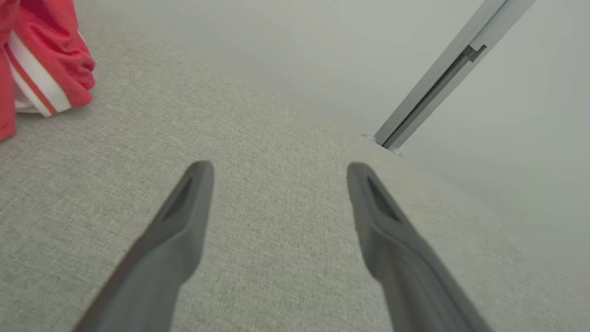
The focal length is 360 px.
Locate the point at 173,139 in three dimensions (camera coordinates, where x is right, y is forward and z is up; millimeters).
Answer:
(-90, 263, 20)

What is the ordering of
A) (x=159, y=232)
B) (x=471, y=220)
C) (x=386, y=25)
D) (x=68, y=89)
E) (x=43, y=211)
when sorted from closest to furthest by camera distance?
1. (x=159, y=232)
2. (x=43, y=211)
3. (x=68, y=89)
4. (x=471, y=220)
5. (x=386, y=25)

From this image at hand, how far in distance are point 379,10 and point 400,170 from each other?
355mm

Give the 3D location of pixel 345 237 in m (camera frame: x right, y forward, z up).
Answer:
(0.038, 0.277, -0.055)

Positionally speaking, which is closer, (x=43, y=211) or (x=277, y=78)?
(x=43, y=211)

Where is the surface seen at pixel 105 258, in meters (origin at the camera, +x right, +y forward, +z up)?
(-0.097, 0.181, -0.047)

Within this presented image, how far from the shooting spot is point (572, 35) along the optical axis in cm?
60.8

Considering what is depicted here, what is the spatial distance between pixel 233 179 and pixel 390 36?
1.660 ft

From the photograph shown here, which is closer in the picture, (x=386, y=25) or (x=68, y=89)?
(x=68, y=89)

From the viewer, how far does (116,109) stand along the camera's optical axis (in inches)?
10.12

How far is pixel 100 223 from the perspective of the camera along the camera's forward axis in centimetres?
19.2

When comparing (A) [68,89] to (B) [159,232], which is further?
(A) [68,89]

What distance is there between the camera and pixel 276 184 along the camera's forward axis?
11.12 inches

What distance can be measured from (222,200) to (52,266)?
10.3cm

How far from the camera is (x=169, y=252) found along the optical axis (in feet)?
0.249

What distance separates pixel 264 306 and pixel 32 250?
12.1 cm

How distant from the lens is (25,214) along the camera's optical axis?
17.6 cm

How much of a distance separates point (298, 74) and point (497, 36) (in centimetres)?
37.1

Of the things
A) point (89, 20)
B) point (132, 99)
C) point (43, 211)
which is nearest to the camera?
point (43, 211)

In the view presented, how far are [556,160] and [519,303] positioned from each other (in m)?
0.558

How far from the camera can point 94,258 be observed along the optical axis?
178mm

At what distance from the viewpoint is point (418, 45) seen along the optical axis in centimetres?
64.9

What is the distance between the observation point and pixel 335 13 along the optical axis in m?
0.632
